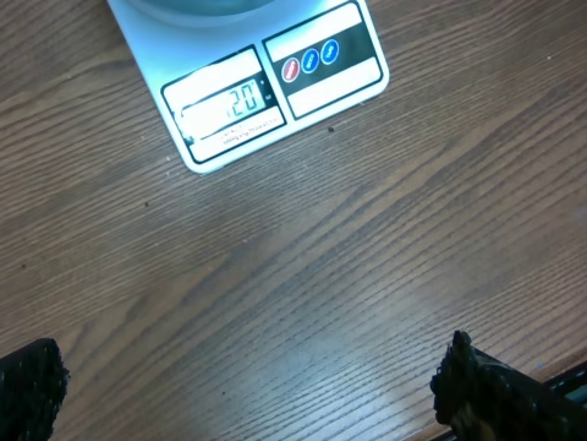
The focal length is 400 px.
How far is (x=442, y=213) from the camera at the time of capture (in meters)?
0.307

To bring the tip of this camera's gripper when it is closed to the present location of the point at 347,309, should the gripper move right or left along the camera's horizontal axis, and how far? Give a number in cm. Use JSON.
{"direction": "right", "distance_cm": 5.0}

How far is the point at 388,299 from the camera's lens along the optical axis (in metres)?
0.307

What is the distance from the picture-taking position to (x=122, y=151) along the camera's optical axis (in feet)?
0.892

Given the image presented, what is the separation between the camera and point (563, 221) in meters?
0.320

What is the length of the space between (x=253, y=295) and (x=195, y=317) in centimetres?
4.6

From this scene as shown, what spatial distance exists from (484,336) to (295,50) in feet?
0.840

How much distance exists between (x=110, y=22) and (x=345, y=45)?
162mm

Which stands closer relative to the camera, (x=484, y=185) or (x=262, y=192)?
(x=262, y=192)

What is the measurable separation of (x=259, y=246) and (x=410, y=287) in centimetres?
11.8

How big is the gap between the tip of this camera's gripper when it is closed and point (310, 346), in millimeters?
218

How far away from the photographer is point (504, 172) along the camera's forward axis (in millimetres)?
310

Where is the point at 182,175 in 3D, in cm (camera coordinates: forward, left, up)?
(27.9, 8.0, 3.2)

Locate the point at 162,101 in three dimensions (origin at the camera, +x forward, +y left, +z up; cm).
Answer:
(25.4, 8.6, 7.8)

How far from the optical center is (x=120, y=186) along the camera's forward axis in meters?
0.274

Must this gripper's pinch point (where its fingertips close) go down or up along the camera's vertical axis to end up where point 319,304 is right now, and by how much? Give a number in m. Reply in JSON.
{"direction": "down", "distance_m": 0.029}

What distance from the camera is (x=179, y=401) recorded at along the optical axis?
0.293 m

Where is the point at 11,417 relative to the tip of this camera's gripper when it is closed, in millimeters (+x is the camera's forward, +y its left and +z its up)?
(-21, 47, -5)

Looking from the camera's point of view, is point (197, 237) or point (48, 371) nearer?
point (48, 371)

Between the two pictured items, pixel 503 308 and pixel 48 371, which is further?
pixel 503 308

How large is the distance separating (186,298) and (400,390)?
0.180 meters

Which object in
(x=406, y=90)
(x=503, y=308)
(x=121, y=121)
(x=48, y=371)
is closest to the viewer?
(x=48, y=371)

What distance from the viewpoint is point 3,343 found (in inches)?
10.70

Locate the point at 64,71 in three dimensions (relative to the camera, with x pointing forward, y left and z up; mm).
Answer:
(262, 160, 104)

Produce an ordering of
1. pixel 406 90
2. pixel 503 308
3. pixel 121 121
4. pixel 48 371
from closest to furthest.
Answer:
pixel 48 371
pixel 121 121
pixel 406 90
pixel 503 308

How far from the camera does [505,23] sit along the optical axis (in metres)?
0.300
